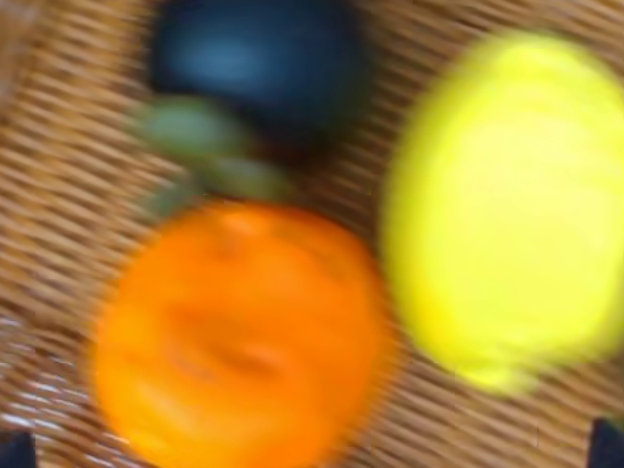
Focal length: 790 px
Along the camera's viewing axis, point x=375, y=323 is 0.199 meters out.
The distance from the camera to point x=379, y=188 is 0.247 meters.
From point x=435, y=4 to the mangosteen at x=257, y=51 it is 0.073 meters.
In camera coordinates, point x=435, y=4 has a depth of 0.239 meters.
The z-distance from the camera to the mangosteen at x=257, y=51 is 0.191 meters.
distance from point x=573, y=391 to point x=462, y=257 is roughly 0.089 meters
